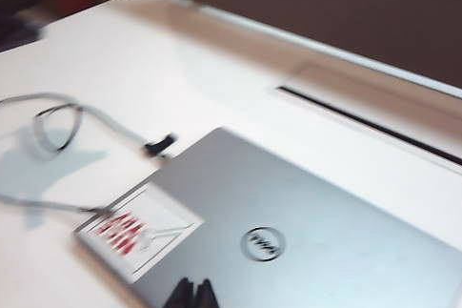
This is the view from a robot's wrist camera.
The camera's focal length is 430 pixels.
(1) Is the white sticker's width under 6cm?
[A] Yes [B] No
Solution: B
